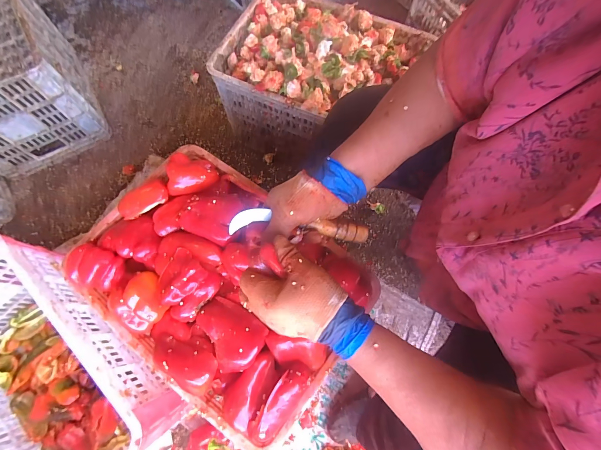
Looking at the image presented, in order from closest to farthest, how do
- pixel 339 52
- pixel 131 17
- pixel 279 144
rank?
pixel 339 52 < pixel 279 144 < pixel 131 17

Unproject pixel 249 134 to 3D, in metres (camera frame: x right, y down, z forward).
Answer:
(-0.159, -0.281, 0.873)

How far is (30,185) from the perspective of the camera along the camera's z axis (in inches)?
35.19

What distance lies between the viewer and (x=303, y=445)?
0.678 meters

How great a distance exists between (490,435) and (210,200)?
0.481 metres

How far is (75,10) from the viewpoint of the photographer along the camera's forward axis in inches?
44.34

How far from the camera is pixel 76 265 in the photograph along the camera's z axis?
495 mm

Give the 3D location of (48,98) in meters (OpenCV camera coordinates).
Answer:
(-0.675, -0.339, 0.759)

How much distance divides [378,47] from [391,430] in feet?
2.605

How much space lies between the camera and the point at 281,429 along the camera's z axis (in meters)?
0.440

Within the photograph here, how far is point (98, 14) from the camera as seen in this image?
1.097 meters

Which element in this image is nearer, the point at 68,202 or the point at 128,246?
the point at 128,246

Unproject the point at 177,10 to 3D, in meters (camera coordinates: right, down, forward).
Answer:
(-0.500, -0.873, 1.153)

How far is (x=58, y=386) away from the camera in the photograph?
652 mm

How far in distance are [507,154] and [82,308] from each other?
0.750 m

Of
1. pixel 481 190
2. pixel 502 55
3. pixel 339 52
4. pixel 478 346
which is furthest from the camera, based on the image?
pixel 339 52

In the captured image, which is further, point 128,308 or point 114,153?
point 114,153

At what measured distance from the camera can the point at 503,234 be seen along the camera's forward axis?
223mm

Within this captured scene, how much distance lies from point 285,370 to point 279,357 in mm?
22

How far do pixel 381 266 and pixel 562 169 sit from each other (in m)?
0.654

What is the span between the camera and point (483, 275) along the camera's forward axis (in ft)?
0.824

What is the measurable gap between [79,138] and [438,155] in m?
1.021

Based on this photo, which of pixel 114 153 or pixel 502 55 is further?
pixel 114 153
